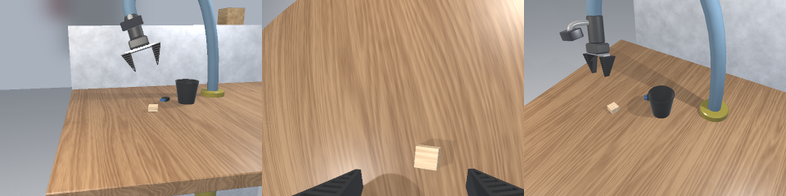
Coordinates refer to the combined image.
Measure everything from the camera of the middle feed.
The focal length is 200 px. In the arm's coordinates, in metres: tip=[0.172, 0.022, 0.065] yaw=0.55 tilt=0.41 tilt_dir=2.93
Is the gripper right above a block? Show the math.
Block: pixel (427, 157)
Where the gripper would land: (446, 149)
Error right in the image ~ -0.021 m
Error up in the image ~ -0.008 m
Image right, in the arm's axes = (cos(yaw), sin(yaw)) = (cos(0.55), sin(0.55)) = (0.853, 0.523)
Image up, in the arm's axes = (-sin(yaw), cos(yaw)) = (-0.523, 0.853)
Move = error right * image right + error up * image up = -0.021 * (0.853, 0.523) + (-0.008) * (-0.523, 0.853) = (-0.014, -0.018) m
Goal = tip + move = (0.172, 0.022) + (-0.014, -0.018) = (0.158, 0.004) m
Length of the move = sqrt((-0.014)**2 + (-0.018)**2) = 0.023 m
Lined up (within 0.02 m)? 0.023 >= 0.02, so no
